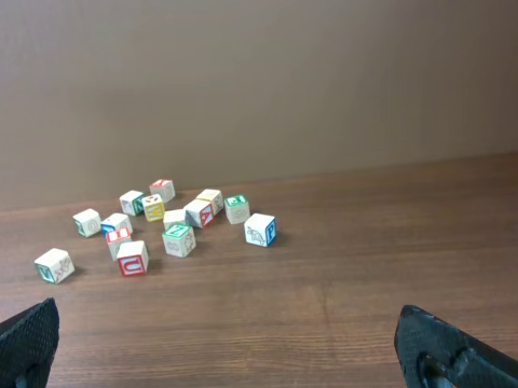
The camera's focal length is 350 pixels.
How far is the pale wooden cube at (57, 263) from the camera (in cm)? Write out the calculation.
Real size ≈ 4.2 cm
Opposite edges: (40, 275), (69, 256)
Size in the image = √((69 - 40)² + (275 - 256)²) = 35 px
Depth = focal length · real size / size in the image = 350 · 4.2 / 35 = 42.0 cm
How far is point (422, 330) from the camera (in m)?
0.082
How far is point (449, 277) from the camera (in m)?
0.355
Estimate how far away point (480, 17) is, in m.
0.516
